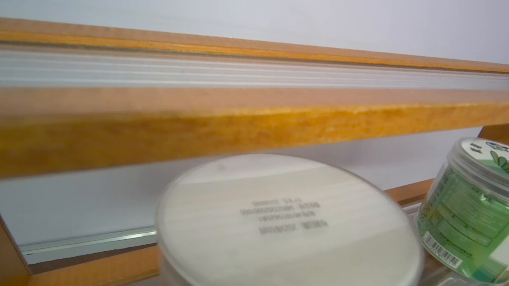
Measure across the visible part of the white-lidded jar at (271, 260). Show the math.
Actual size ≈ 8.0 cm
Edges: (161, 260), (423, 260)
Apparent size = 423 - 161 = 262 px
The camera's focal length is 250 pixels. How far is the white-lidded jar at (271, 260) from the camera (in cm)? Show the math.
Depth = focal length * actual size / apparent size = 250 * 8.0 / 262 = 7.6 cm
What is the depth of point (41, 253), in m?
0.342
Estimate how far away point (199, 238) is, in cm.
7.5
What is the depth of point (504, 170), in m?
0.176
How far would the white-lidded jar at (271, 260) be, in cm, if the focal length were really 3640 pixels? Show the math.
Depth = focal length * actual size / apparent size = 3640 * 8.0 / 262 = 111.1 cm
